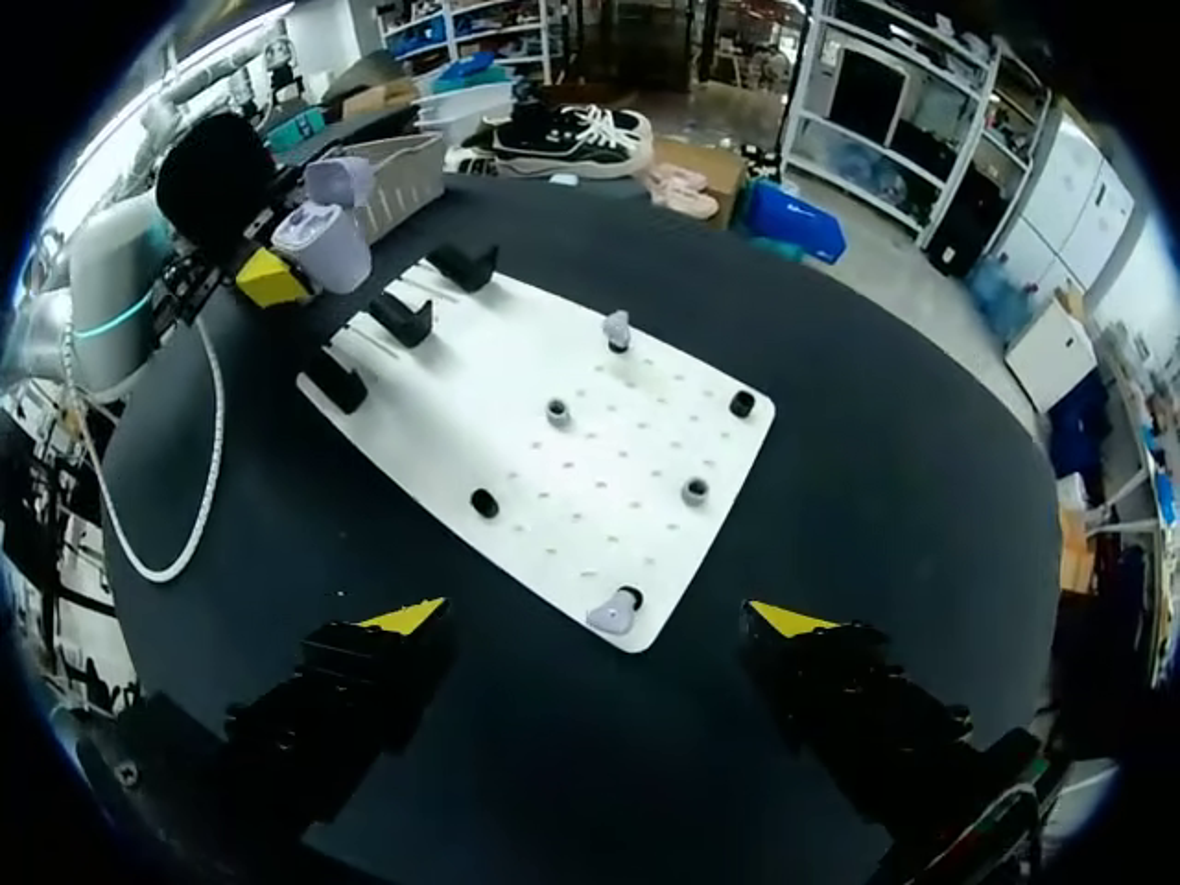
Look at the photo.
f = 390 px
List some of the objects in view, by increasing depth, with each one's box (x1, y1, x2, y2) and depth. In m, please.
- gray cylindrical nut: [682, 478, 708, 507]; 0.183 m
- white perforated board: [297, 264, 774, 653]; 0.194 m
- gray cylindrical nut: [546, 398, 570, 428]; 0.202 m
- black plastic bracket: [369, 293, 433, 348]; 0.206 m
- black plastic bracket: [426, 243, 498, 293]; 0.230 m
- black sneaker: [492, 105, 651, 179]; 0.507 m
- cardboard box: [653, 138, 747, 230]; 0.843 m
- blue plastic bin: [745, 181, 846, 264]; 0.932 m

